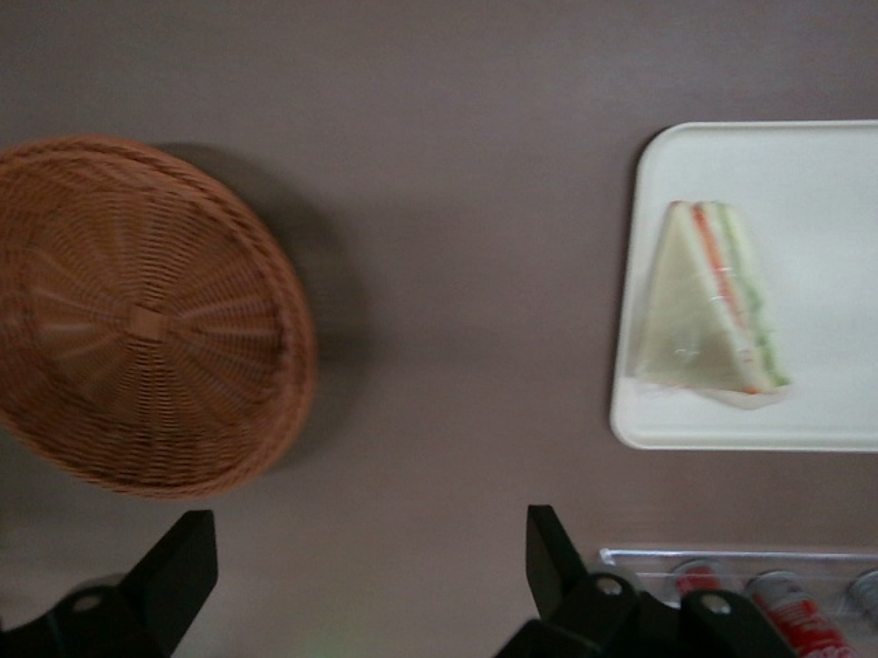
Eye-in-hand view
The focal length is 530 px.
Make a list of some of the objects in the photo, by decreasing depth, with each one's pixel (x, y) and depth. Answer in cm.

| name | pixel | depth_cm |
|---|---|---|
| red soda can | [692, 575] | 50.9 |
| red soda can | [795, 613] | 47.1 |
| brown wicker basket | [157, 340] | 44.5 |
| wrapped sandwich | [709, 329] | 42.3 |
| white tray | [807, 191] | 39.2 |

